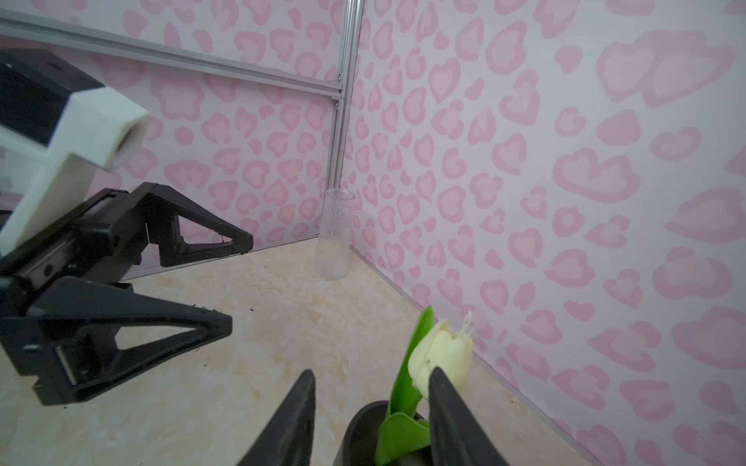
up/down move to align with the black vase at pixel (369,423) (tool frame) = 0.12 m down
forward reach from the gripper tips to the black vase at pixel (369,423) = 0.05 m
